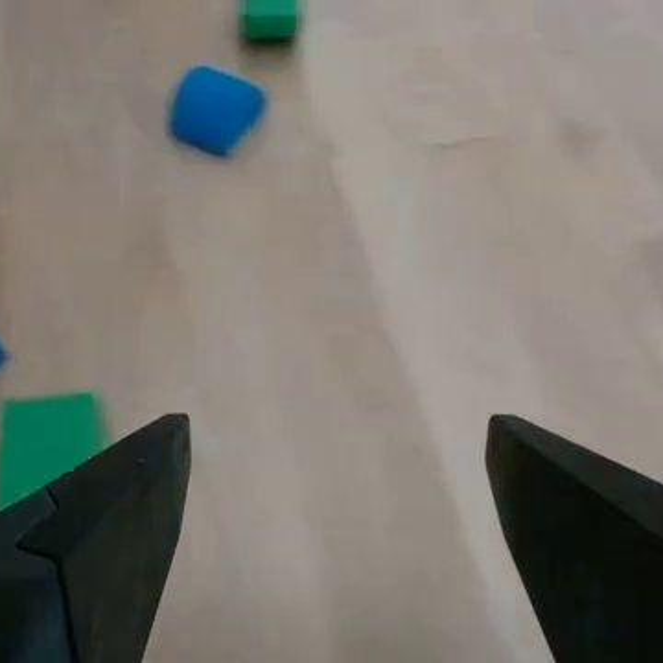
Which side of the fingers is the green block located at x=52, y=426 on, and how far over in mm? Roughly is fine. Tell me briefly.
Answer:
From here, 79 mm to the left.
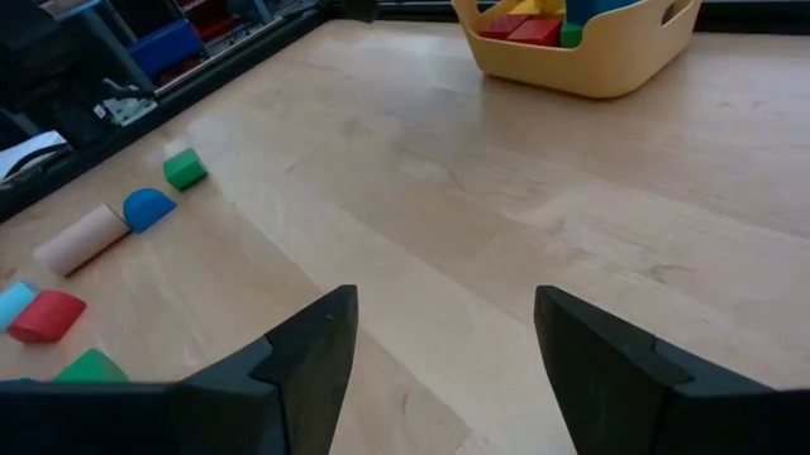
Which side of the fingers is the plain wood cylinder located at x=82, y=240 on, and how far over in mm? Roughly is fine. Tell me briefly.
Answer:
From here, 269 mm to the left.
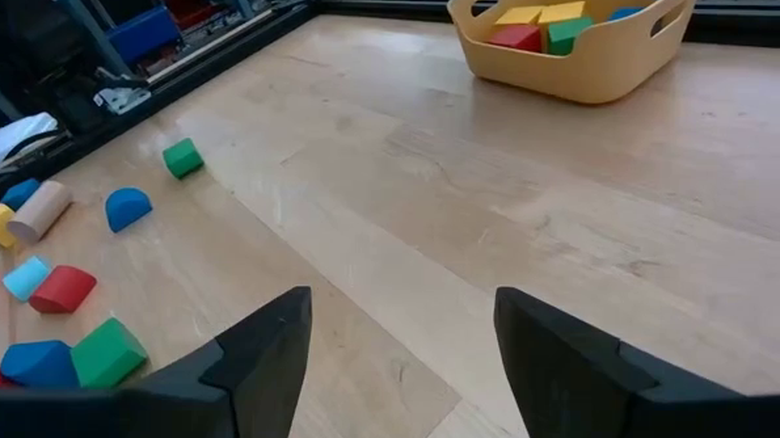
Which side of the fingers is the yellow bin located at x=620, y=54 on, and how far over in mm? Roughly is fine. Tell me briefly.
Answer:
From here, 142 mm to the right.
